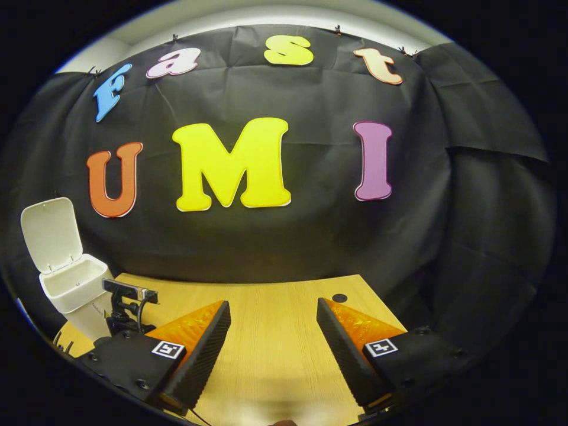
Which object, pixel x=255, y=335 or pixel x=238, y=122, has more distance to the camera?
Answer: Pixel x=238, y=122
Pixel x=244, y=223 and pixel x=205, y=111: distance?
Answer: Approximately 43.7 cm
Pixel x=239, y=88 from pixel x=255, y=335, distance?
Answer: Approximately 85.3 cm
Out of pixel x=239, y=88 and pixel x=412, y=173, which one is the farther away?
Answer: Pixel x=412, y=173
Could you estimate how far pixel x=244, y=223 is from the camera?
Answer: Approximately 58.0 cm
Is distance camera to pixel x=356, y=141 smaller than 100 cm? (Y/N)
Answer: Y
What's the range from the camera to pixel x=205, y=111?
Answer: Approximately 47.9 cm
